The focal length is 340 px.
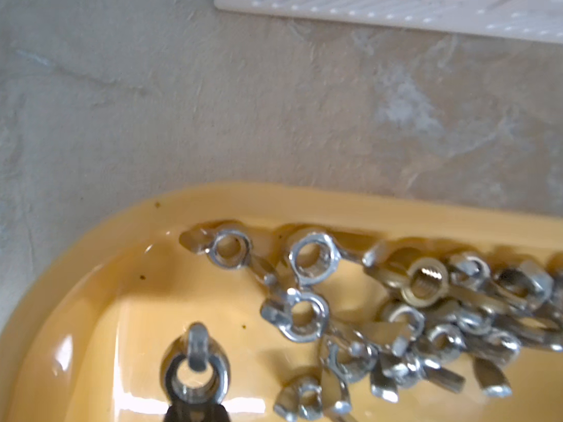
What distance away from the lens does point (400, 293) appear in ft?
0.448

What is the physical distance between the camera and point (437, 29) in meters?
0.137

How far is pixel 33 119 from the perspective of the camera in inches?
4.02

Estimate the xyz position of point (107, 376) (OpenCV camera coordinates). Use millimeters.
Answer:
(-64, 58, 115)

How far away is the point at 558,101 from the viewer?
6.14 inches

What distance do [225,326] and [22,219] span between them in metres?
0.082

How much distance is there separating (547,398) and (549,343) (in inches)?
1.52

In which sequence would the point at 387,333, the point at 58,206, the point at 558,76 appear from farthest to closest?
the point at 558,76 → the point at 387,333 → the point at 58,206

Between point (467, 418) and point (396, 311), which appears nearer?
point (396, 311)

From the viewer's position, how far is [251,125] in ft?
0.407

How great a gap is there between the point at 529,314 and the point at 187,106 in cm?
14.7

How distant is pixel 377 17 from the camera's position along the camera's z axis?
0.126 metres

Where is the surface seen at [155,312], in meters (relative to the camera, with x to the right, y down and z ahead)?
(-0.046, 0.035, 0.118)

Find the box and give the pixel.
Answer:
[43, 311]

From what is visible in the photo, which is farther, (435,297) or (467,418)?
(467,418)

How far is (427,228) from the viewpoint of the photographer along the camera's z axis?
141 mm

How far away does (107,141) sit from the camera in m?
0.110

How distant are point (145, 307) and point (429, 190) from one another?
114mm
